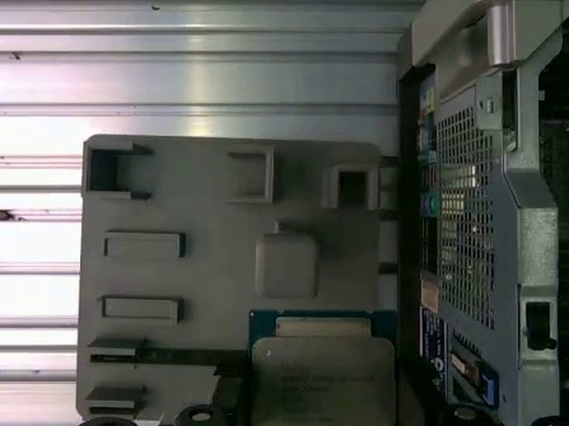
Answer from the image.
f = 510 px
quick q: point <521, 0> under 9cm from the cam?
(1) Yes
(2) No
2
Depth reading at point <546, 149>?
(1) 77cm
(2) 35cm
2
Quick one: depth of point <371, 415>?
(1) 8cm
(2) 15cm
2
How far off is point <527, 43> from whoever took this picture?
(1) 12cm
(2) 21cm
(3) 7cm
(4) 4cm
2
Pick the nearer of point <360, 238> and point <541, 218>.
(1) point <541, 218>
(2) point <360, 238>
1
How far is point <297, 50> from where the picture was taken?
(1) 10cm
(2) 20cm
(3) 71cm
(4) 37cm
4
